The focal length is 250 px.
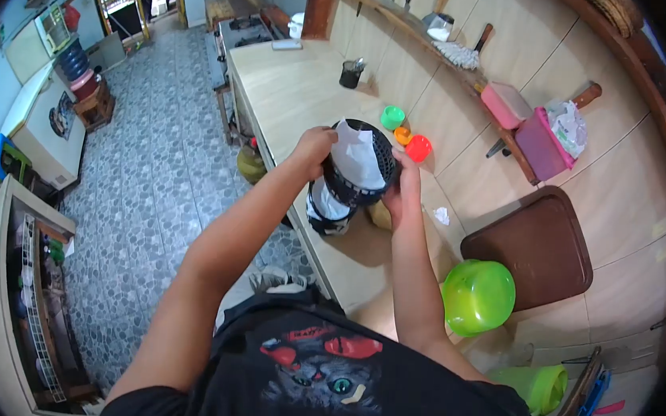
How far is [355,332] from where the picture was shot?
329 mm

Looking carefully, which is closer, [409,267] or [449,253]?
[409,267]

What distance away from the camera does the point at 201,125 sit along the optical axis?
1716 millimetres

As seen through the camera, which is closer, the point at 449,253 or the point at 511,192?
the point at 511,192

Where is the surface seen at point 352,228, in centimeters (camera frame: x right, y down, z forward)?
(5.9, 6.1, 73.0)

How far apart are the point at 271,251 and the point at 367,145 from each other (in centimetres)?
107.4

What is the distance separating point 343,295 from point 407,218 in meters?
0.300

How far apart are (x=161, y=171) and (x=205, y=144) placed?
0.399 m

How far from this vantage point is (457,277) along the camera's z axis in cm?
56.0

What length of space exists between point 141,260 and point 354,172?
1549mm

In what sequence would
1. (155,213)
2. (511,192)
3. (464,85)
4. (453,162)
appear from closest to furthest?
(464,85), (511,192), (453,162), (155,213)

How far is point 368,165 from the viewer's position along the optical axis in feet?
1.680

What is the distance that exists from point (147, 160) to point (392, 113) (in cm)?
172.9

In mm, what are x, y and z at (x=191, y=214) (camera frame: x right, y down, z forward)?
(-914, 40, 1404)

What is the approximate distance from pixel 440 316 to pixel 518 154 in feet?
1.215

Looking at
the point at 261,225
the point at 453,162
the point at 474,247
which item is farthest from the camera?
the point at 453,162

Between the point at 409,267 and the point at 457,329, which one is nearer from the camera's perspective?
the point at 409,267

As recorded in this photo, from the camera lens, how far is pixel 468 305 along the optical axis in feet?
1.624

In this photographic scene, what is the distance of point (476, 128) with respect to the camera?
24.57 inches

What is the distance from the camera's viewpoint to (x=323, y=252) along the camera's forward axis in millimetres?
655

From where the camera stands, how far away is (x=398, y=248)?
0.446 meters

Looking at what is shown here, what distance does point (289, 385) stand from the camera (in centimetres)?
19.2

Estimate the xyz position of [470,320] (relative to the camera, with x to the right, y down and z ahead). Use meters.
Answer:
(0.338, 0.270, 0.484)
